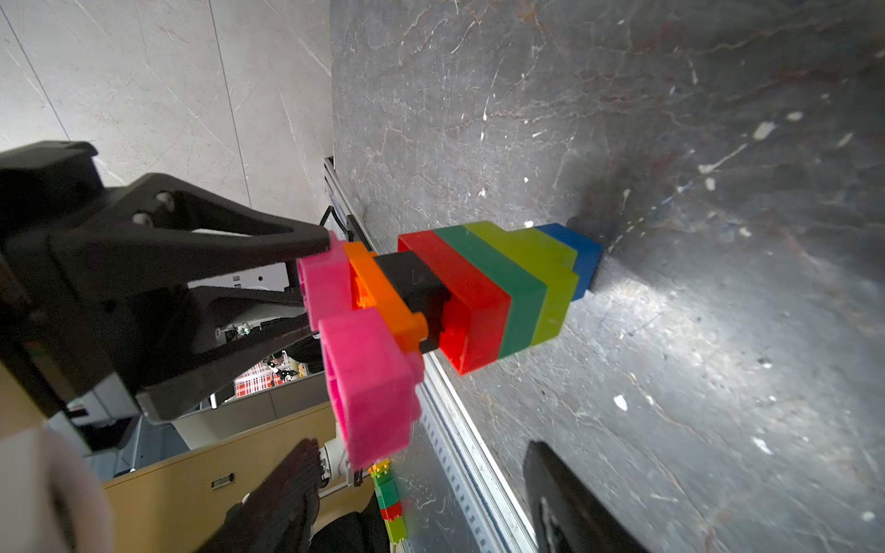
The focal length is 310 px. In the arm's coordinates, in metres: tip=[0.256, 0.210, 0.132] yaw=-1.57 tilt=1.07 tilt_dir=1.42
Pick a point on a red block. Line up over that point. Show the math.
Red block: at (486, 306)
Where the gripper would land: (657, 345)
Offset right in the image ≈ -0.026 m
Offset up in the image ≈ 0.028 m
Image right, in the arm's axes = (cos(yaw), sin(yaw)) = (cos(-1.57), sin(-1.57)) = (0.001, -1.000)
Image up, in the arm's axes = (-sin(yaw), cos(yaw)) = (1.000, 0.001)
Move = offset right × image right + offset up × image up = -0.026 × (0.001, -1.000) + 0.028 × (1.000, 0.001) = (0.028, 0.026) m
Goal = tip + move = (0.256, 0.210) + (0.028, 0.026) = (0.284, 0.236) m
Length of the move = √(0.028² + 0.026²) = 0.038 m
Lined up before the move (within 0.02 m)? 0.038 ≥ 0.02, so no
